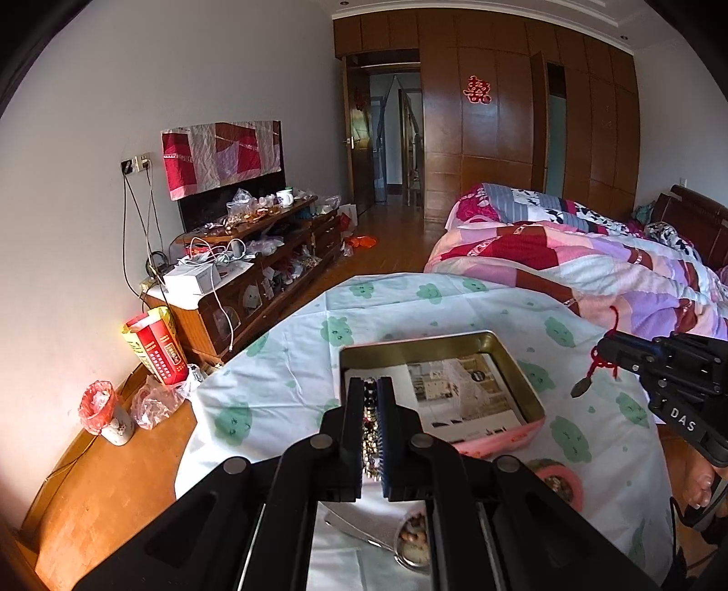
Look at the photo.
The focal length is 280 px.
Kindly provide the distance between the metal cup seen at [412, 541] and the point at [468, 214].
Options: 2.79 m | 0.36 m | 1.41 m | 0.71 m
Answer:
1.41 m
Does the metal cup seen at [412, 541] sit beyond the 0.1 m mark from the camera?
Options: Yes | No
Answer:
Yes
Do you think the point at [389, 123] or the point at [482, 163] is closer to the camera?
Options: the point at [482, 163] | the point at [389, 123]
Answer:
the point at [482, 163]
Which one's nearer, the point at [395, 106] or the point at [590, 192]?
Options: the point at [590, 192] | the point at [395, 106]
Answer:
the point at [590, 192]
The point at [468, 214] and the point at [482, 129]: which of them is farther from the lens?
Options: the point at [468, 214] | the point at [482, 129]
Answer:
the point at [482, 129]
